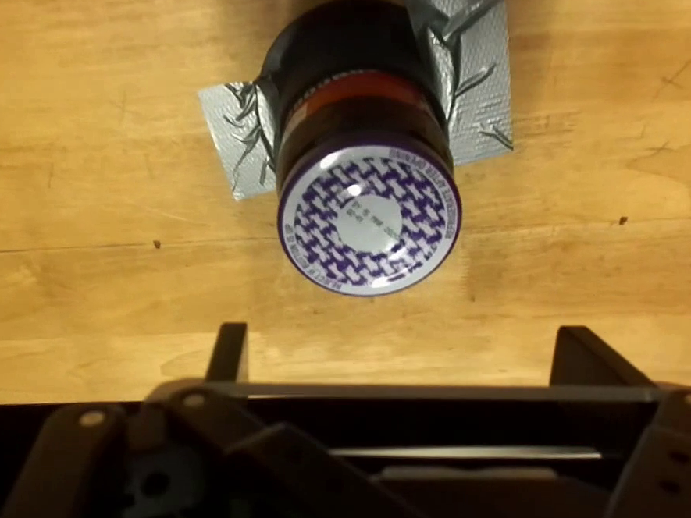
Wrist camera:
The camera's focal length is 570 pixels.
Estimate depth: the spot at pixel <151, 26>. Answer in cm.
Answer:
About 29.4 cm
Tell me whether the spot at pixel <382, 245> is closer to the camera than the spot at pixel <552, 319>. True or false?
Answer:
True
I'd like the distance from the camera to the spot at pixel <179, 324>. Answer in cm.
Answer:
About 40.9 cm
